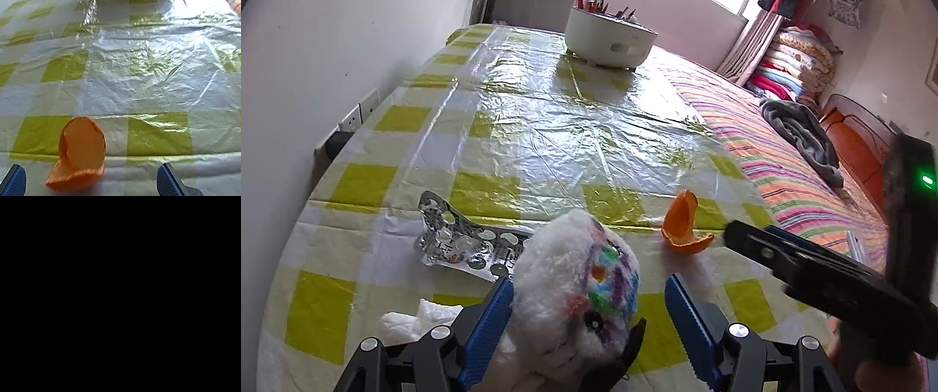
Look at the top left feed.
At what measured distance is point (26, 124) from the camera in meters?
0.217

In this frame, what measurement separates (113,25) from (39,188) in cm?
27.4

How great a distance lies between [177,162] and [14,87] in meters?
0.218

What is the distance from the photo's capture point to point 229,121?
19.1cm

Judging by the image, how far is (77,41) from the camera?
0.326 m

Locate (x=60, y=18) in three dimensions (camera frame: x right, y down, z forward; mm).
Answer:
(-114, -158, 404)

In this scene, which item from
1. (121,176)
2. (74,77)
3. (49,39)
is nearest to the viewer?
(121,176)

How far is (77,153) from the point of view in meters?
0.150

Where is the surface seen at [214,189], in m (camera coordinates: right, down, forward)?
(0.074, 0.068, 0.148)

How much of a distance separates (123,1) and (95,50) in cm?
18.4

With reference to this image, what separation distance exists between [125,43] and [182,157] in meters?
0.185

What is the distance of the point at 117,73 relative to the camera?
0.259m

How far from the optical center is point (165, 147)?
181mm

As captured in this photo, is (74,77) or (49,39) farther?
(49,39)

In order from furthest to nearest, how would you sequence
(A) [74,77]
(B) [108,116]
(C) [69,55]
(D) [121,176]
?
(C) [69,55], (A) [74,77], (B) [108,116], (D) [121,176]

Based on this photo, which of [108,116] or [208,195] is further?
[108,116]

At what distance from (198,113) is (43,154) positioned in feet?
0.494

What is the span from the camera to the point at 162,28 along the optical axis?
0.325 meters

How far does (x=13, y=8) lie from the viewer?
0.525 m

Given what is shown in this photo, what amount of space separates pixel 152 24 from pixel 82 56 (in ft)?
0.413

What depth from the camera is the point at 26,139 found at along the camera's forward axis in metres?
0.203

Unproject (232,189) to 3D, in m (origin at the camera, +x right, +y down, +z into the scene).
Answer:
(0.090, 0.069, 0.145)

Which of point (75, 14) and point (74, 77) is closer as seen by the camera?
point (74, 77)
